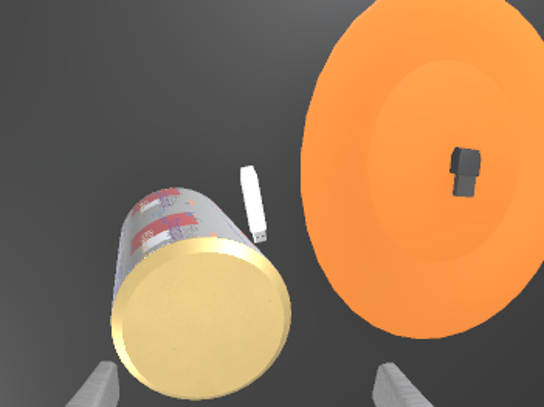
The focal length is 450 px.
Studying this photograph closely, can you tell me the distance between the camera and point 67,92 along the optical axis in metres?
0.233

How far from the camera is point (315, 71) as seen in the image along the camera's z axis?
27.4 cm

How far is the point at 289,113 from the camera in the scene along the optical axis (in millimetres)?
274

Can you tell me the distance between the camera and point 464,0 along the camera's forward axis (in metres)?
0.278

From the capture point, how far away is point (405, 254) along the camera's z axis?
313mm

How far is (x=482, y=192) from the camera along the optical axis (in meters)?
0.326

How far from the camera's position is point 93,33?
0.232m
